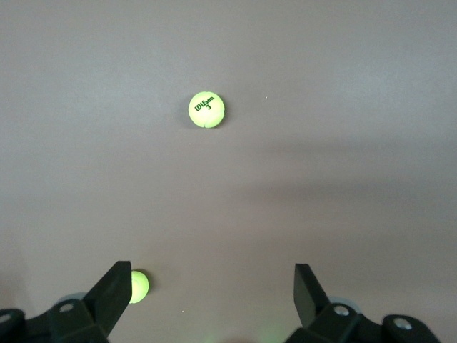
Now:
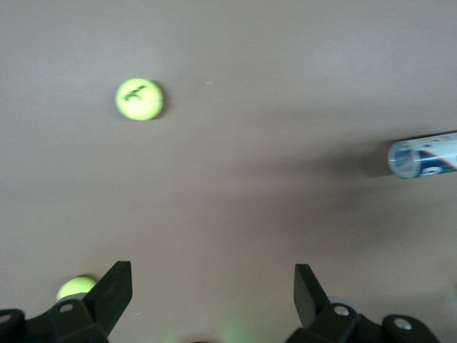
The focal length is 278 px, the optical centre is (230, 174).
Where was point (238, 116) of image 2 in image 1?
[290, 128]
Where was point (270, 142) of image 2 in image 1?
[318, 153]
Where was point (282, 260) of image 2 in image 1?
[323, 266]
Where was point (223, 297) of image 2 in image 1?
[264, 300]
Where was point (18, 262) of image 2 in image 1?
[81, 253]
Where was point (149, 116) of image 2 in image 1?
[214, 125]
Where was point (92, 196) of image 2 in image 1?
[153, 195]
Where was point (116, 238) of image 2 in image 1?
[170, 235]
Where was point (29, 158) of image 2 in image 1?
[103, 158]
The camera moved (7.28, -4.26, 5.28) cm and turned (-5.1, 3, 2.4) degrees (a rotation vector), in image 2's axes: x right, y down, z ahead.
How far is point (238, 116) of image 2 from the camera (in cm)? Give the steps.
In image 1: (290, 128)
Lens distortion: small
Without the rotation = (290, 128) rotated by (5.1, -3, -2.4) degrees = (273, 100)
Shift in x = 273 - 238 = 35 px
Pixels from centre = 273 - 230 = 43 px
Depth = (focal length × move right - pixels from centre × move ahead) / shift = (278 × 7.28 - 43 × 5.28) / 35 = (2023.84 - 227.04) / 35 = 1796.8 / 35 = 51.3 cm
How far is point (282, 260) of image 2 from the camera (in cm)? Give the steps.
In image 1: (323, 266)
Lens distortion: small
Without the rotation = (323, 266) rotated by (5.1, -3, -2.4) degrees = (308, 235)
Shift in x = 308 - 282 = 26 px
Pixels from centre = 308 - 230 = 78 px
Depth = (focal length × move right - pixels from centre × move ahead) / shift = (278 × 7.28 - 78 × 5.28) / 26 = (2023.84 - 411.84) / 26 = 1612 / 26 = 62.0 cm
